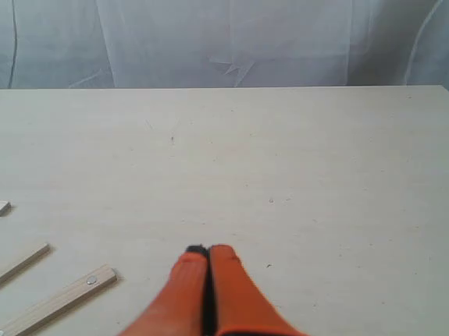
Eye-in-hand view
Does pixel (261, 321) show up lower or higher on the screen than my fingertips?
lower
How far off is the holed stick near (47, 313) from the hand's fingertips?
24 centimeters
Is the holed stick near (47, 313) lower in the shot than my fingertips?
yes
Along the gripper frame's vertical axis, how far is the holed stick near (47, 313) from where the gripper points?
down by 14 centimeters
